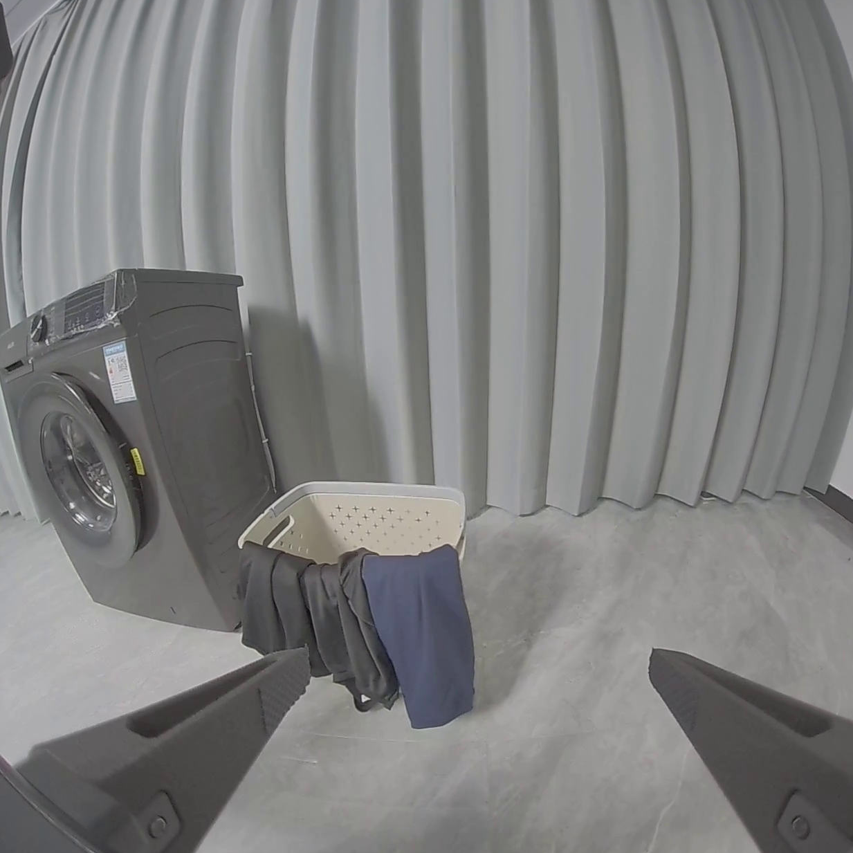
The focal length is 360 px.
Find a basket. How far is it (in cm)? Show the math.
Pixel: (320, 519)
Edges: (253, 522), (464, 522)
Apparent size = 464 - 253 = 211 px
Physical size ≈ 40.7 cm
Distance = focal length * physical size / apparent size = 360 * 40.7 / 211 = 69.4 cm
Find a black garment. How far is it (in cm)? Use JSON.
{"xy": [306, 604], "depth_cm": 50.0}
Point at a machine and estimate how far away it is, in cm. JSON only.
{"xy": [144, 382], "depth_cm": 50.7}
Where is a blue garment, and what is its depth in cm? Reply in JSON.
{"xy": [417, 600], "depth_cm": 46.8}
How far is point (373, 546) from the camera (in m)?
0.785
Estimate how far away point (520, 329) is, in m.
0.991
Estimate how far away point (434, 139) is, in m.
0.771
